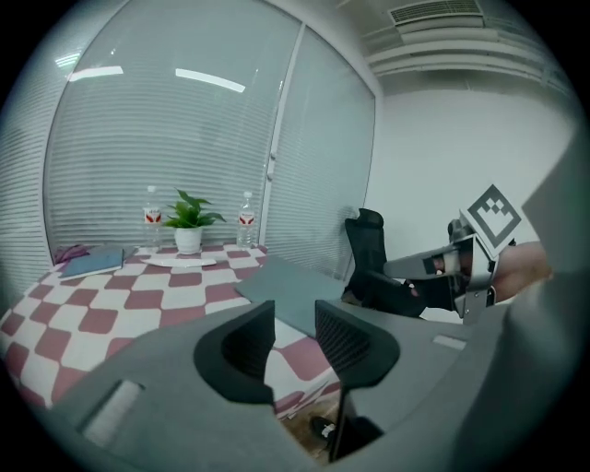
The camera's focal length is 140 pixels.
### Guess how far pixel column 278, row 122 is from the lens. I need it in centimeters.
approx. 59.1cm

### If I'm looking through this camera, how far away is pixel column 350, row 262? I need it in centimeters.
approx. 149.4cm

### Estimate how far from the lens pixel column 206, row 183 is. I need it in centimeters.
approx. 50.7cm

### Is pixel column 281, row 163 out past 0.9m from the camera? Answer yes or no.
no

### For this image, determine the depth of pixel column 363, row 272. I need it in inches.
approx. 39.0in

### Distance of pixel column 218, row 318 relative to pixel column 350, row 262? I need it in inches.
approx. 63.3in

